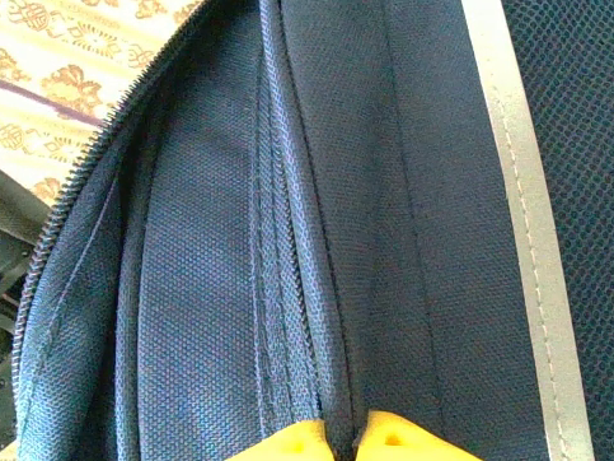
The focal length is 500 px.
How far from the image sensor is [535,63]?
131 millimetres

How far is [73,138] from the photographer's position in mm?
642

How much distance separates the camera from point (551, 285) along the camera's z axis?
11.9 cm

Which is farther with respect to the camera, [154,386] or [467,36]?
[467,36]

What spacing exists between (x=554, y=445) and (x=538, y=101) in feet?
0.280

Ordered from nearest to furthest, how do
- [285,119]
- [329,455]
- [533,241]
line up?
[329,455]
[285,119]
[533,241]

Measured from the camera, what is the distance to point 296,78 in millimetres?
106

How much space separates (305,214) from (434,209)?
0.152 feet

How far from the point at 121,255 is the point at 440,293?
0.256 feet

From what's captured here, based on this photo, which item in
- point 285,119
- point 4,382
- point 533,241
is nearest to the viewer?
point 285,119

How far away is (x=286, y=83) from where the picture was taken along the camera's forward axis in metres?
0.105

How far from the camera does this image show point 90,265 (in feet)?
0.383

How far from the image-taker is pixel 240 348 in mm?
108

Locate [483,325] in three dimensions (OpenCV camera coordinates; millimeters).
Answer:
(44, 23, 119)

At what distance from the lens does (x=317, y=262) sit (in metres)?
0.094

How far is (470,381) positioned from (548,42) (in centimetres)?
9.2

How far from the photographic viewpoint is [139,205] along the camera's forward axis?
0.401 feet

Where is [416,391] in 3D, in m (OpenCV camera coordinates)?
(0.026, 0.038, 0.113)

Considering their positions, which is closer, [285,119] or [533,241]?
[285,119]

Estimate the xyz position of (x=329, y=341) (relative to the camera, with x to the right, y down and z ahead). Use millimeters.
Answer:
(4, 20, 86)

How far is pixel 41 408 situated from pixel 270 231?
0.067 m

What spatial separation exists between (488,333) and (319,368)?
5.3cm
